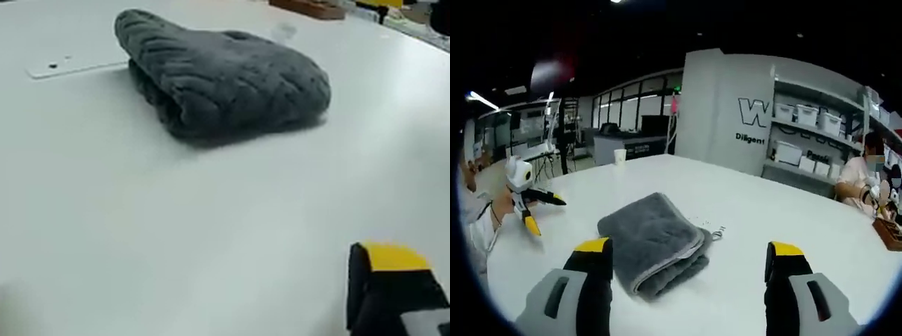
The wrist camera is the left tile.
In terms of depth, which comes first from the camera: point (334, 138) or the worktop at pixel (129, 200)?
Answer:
the worktop at pixel (129, 200)
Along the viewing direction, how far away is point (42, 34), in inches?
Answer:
16.9 inches
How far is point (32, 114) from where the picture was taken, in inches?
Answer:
9.4 inches
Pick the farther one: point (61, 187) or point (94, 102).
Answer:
point (94, 102)
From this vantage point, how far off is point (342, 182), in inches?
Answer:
9.6 inches
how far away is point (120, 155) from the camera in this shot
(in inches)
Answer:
8.7 inches
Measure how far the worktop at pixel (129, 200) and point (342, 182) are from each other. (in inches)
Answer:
6.3 inches
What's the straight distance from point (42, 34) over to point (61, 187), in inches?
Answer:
15.4 inches
